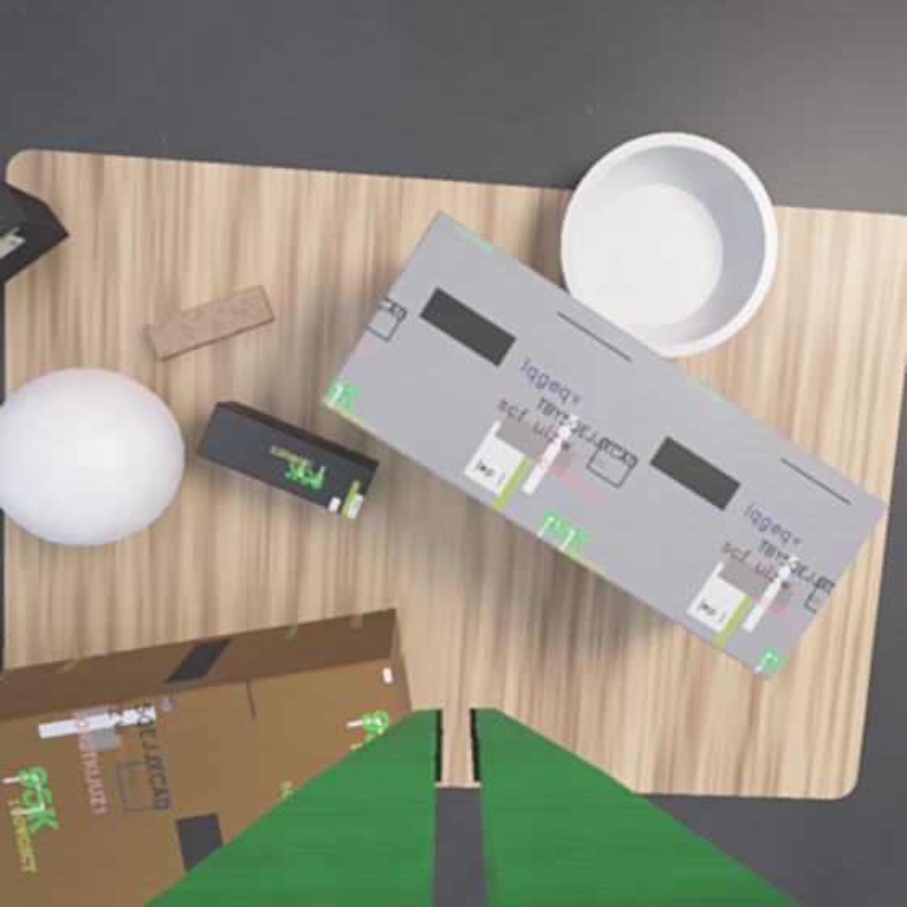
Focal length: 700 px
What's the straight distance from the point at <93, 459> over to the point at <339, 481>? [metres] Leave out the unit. 0.09
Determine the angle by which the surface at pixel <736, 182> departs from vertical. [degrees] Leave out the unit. 13
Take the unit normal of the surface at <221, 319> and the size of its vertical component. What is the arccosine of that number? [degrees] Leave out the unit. 0
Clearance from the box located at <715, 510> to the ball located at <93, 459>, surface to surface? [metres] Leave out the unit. 0.06
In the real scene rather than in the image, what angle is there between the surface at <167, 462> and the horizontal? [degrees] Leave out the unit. 77
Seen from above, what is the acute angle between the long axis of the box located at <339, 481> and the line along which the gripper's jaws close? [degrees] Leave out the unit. 25
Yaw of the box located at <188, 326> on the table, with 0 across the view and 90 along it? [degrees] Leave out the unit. 20
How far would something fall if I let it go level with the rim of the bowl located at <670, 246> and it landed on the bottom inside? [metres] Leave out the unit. 0.02
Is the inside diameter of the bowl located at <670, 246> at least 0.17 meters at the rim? Nope.
